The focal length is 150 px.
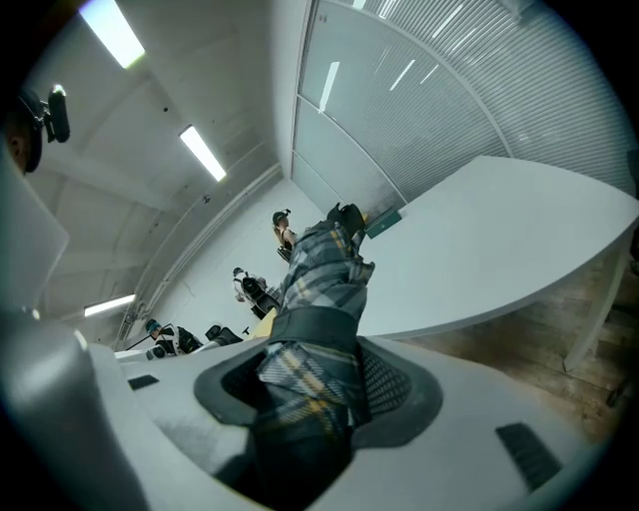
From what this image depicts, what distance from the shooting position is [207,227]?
101.58 inches

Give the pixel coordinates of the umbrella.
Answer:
(321, 284)

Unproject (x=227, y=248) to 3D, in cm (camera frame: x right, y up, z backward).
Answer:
(-209.6, 25.2, -311.1)

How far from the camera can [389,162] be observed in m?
1.214

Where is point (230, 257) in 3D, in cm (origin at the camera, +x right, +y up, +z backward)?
(-202.3, 2.6, -312.6)

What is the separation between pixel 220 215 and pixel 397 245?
3.178 metres

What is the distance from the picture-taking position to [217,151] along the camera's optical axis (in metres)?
2.174

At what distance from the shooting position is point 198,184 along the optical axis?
7.989ft

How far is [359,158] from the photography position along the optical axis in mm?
1443

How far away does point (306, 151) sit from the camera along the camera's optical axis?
201.1 cm

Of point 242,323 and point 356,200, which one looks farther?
point 242,323

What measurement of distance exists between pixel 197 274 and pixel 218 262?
0.629 metres

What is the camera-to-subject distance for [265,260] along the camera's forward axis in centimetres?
328.0

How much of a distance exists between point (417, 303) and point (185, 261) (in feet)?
12.822

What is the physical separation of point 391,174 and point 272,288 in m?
2.961

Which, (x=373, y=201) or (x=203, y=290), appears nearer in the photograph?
(x=373, y=201)

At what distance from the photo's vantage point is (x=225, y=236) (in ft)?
10.165
